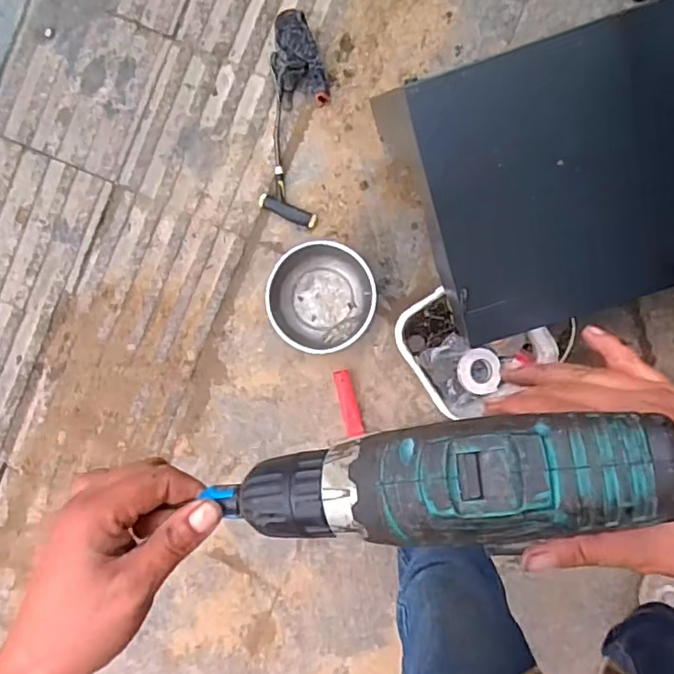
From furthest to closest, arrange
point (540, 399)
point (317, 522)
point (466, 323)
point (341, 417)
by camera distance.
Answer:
point (341, 417), point (466, 323), point (540, 399), point (317, 522)

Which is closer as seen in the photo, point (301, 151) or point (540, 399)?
point (540, 399)

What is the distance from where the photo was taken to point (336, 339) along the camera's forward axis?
1.121m

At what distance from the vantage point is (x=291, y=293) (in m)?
1.155

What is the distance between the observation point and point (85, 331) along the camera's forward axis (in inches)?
46.40

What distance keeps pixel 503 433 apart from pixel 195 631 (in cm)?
110.5

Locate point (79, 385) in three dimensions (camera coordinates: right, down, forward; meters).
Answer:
(-0.512, 0.096, 1.174)

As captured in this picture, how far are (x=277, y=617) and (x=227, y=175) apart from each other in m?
0.877

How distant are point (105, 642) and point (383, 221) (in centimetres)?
98.7

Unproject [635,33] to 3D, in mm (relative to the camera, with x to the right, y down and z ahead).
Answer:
(345, -350, 680)

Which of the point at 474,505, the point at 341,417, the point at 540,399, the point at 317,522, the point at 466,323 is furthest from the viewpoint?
the point at 341,417

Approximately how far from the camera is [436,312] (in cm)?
105.4

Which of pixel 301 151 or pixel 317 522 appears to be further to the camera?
pixel 301 151

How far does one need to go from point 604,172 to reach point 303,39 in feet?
2.267

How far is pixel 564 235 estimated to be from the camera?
763 millimetres

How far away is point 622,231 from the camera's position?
750mm

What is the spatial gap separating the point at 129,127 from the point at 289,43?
369 millimetres

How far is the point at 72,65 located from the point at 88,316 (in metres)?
0.531

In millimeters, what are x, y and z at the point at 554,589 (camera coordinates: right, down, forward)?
(423, 491, 1151)

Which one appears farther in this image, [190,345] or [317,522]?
[190,345]

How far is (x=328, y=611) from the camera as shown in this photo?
1.142 meters

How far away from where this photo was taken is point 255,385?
1.164 meters

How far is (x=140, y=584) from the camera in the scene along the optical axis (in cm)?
27.2
